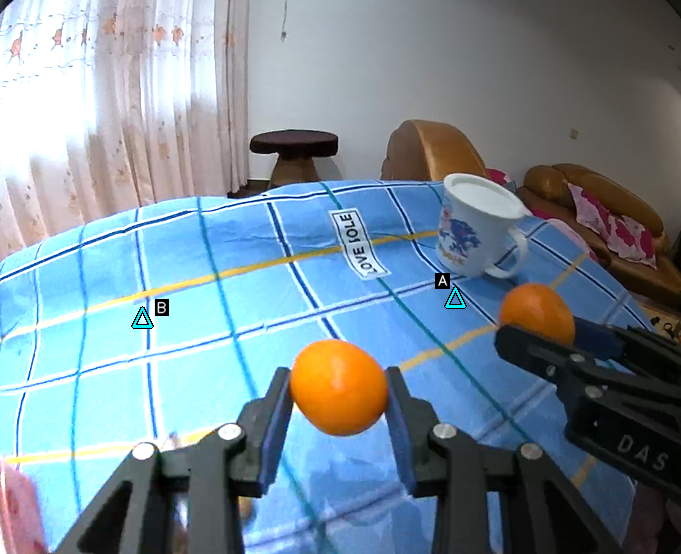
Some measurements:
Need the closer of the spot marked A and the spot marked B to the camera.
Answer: the spot marked B
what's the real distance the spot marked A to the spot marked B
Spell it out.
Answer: twelve inches
